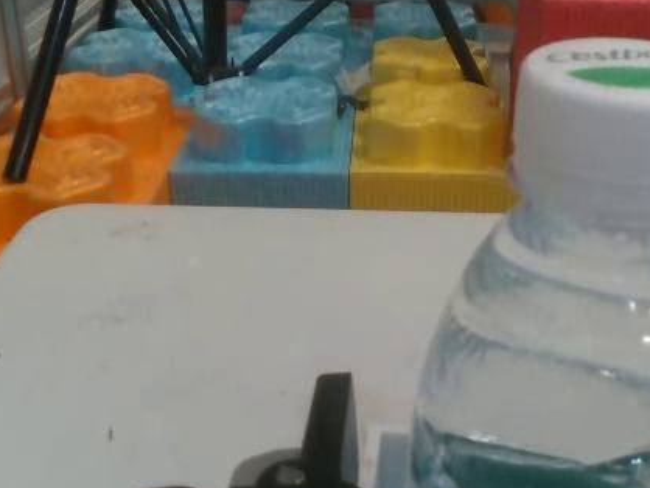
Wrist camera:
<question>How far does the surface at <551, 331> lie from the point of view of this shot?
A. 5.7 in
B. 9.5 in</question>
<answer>A</answer>
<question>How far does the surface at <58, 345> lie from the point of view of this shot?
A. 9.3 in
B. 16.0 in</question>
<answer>B</answer>
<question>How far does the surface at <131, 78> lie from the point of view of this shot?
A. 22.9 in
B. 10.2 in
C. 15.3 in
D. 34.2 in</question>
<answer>D</answer>
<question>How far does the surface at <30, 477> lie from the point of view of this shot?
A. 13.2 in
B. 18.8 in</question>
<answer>A</answer>
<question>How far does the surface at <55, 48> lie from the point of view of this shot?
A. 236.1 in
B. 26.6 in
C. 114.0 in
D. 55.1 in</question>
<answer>B</answer>
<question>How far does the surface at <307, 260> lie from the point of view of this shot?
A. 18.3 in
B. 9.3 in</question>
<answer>A</answer>
